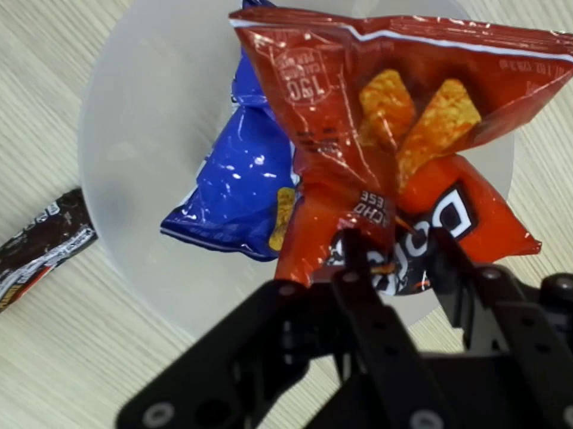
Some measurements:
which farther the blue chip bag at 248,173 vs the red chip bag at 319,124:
blue chip bag
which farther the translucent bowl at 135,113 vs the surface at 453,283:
translucent bowl at 135,113
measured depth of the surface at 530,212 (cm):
31
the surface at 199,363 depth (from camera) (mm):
94
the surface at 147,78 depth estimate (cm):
22
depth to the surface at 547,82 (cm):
15
